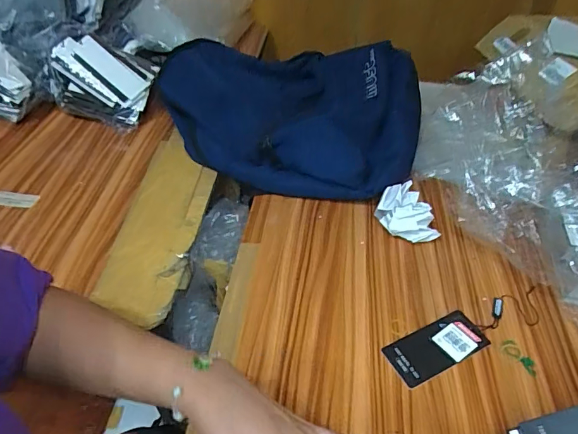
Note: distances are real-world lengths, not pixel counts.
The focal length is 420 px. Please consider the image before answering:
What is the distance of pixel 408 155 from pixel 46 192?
0.535m

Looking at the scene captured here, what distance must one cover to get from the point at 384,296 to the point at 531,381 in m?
0.166

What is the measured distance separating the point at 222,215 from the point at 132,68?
34.7 cm

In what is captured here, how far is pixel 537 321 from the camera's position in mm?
462

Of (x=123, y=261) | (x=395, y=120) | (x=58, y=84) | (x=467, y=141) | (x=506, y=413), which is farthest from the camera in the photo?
(x=58, y=84)

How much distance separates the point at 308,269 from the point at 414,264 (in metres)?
0.135

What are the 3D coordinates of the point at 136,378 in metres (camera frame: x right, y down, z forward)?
(-0.112, 0.119, 0.305)

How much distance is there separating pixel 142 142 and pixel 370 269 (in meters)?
0.446

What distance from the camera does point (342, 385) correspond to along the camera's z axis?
401 mm

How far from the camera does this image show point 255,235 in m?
0.556

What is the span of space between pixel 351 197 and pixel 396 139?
0.372 feet

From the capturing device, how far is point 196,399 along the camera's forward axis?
28.7 cm

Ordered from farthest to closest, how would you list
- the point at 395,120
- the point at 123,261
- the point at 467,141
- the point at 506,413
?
the point at 395,120 → the point at 467,141 → the point at 123,261 → the point at 506,413

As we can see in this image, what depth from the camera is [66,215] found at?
0.581 m

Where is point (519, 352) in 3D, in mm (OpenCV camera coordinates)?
(237, 140, 427)

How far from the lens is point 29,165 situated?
0.675 m

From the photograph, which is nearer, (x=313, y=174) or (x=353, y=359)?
(x=353, y=359)

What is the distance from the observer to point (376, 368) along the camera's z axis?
16.32 inches

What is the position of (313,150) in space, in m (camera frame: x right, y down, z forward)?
(0.033, -0.089, 0.575)

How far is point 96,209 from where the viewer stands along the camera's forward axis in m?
0.591

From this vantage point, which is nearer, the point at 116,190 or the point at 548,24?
the point at 116,190

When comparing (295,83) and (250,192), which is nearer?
(250,192)

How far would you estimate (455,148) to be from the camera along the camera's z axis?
0.599m
